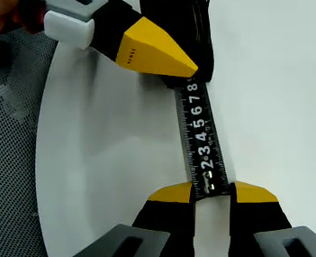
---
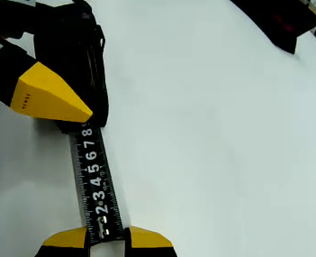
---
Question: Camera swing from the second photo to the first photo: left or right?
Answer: Left.

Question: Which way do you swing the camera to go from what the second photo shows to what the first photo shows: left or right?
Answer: Left.

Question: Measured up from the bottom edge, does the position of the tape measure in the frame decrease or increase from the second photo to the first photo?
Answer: Increase.

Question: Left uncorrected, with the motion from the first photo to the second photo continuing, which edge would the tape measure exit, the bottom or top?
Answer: Bottom.

